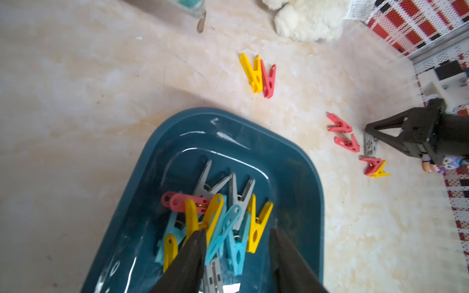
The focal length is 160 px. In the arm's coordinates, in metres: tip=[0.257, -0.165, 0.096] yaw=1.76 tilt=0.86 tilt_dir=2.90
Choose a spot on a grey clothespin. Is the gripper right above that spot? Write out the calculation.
Grey clothespin: at (201, 191)
Spot straight below the gripper: (212, 225)
Gap right in the picture ≈ -0.005 m
Gap up in the picture ≈ 0.026 m
Picture right, in the arm's axes = (cos(yaw), sin(yaw)) = (cos(1.76), sin(1.76)) = (-0.188, 0.982)
Picture up, in the arm's axes = (-sin(yaw), cos(yaw)) = (-0.982, -0.188)
Move = gap right × picture right + gap up × picture up = -0.005 × (-0.188, 0.982) + 0.026 × (-0.982, -0.188) = (-0.025, -0.010) m
Goal = tip + move = (0.257, -0.165) + (-0.025, -0.010) = (0.232, -0.175) m
Length of the move = √((-0.025)² + (-0.010)²) = 0.027 m
Lined up (within 0.02 m)? 0.027 ≥ 0.02, so no
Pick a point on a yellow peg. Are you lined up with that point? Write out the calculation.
Yellow peg: at (170, 239)
Spot straight below the gripper: (212, 225)
Gap right in the picture ≈ -0.030 m
Gap up in the picture ≈ -0.009 m
Picture right, in the arm's axes = (cos(yaw), sin(yaw)) = (cos(1.76), sin(1.76)) = (-0.188, 0.982)
Picture up, in the arm's axes = (-sin(yaw), cos(yaw)) = (-0.982, -0.188)
Move = gap right × picture right + gap up × picture up = -0.030 × (-0.188, 0.982) + (-0.009) × (-0.982, -0.188) = (0.014, -0.028) m
Goal = tip + move = (0.257, -0.165) + (0.014, -0.028) = (0.271, -0.193) m
Length of the move = √(0.014² + (-0.028)²) = 0.031 m
Lined up (within 0.02 m)? 0.031 ≥ 0.02, so no
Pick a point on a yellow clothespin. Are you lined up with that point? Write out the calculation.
Yellow clothespin: at (258, 222)
Spot straight below the gripper: (212, 225)
Gap right in the picture ≈ 0.063 m
Gap up in the picture ≈ -0.004 m
Picture right, in the arm's axes = (cos(yaw), sin(yaw)) = (cos(1.76), sin(1.76)) = (-0.188, 0.982)
Picture up, in the arm's axes = (-sin(yaw), cos(yaw)) = (-0.982, -0.188)
Move = gap right × picture right + gap up × picture up = 0.063 × (-0.188, 0.982) + (-0.004) × (-0.982, -0.188) = (-0.008, 0.063) m
Goal = tip + move = (0.257, -0.165) + (-0.008, 0.063) = (0.249, -0.102) m
Length of the move = √((-0.008)² + 0.063²) = 0.064 m
Lined up (within 0.02 m)? 0.064 ≥ 0.02, so no
